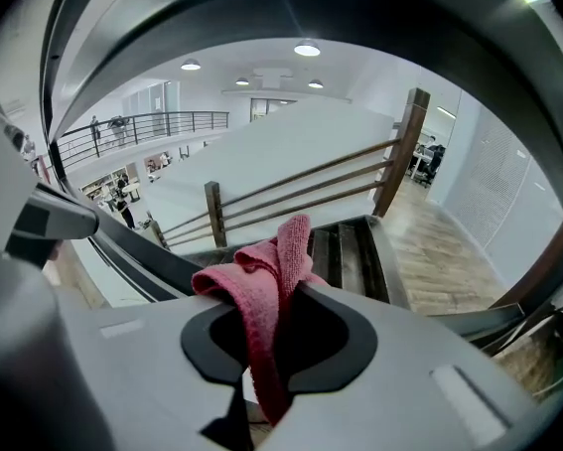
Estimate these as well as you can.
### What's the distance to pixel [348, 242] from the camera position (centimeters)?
118.8 centimeters

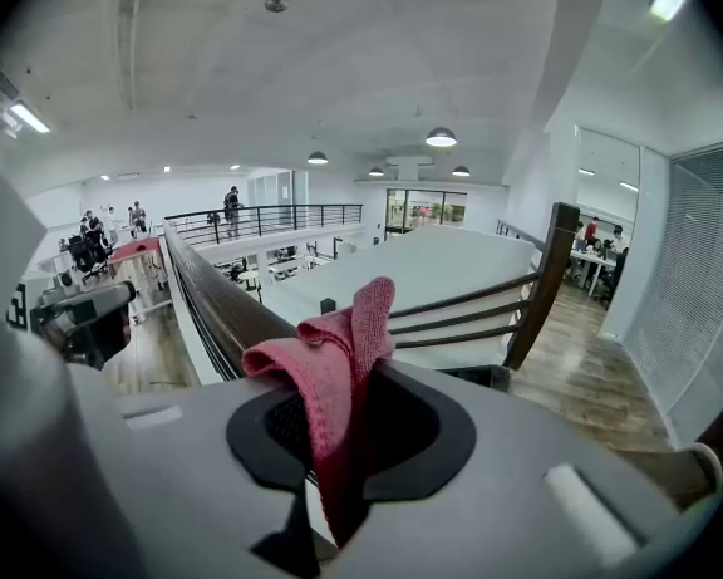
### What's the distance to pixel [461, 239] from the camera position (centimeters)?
115.3 centimeters

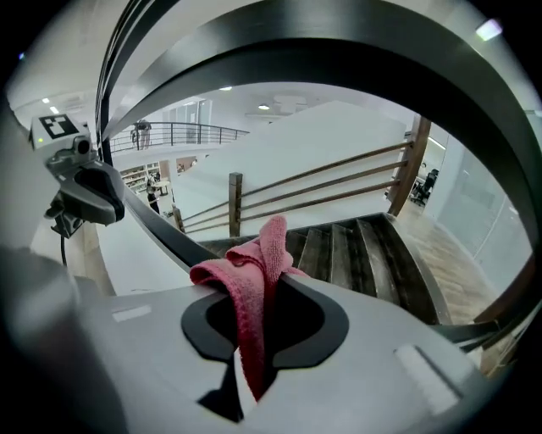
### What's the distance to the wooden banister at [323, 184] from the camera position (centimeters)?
120.7 centimeters

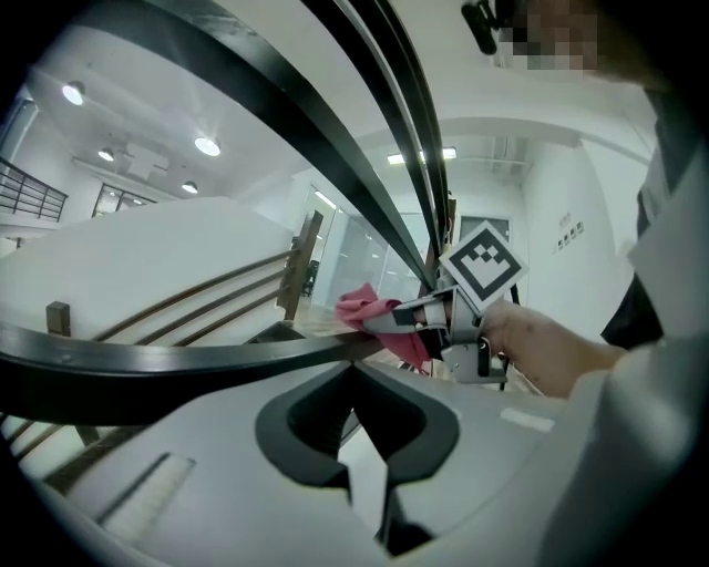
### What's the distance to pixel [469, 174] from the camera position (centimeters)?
234.1 centimeters

